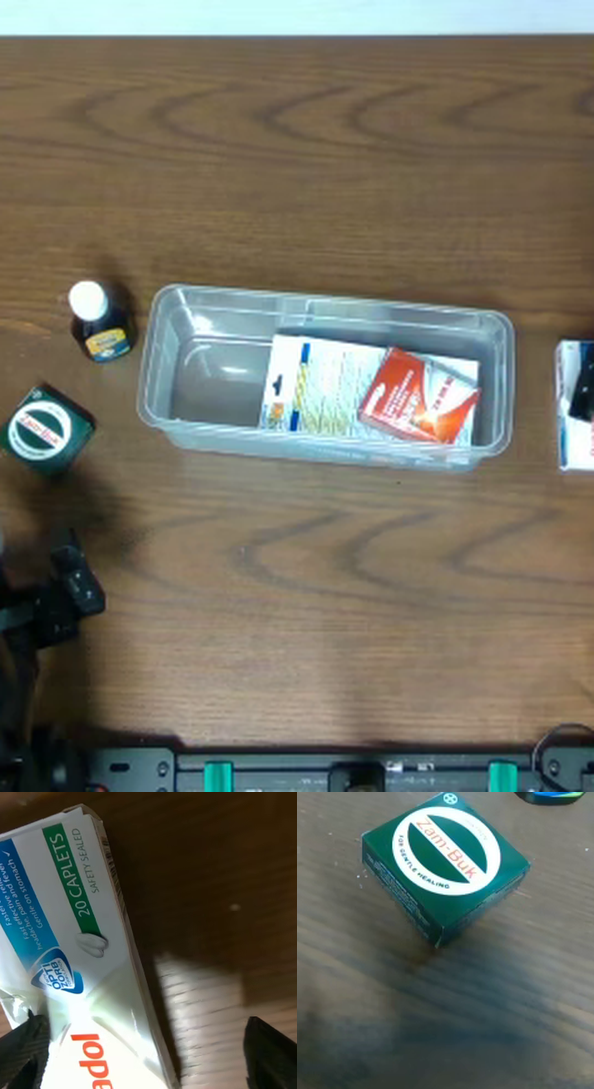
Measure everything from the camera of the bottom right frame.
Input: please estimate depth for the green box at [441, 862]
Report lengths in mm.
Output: Looks like 205 mm.
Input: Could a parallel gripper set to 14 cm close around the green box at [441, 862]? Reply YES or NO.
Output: YES
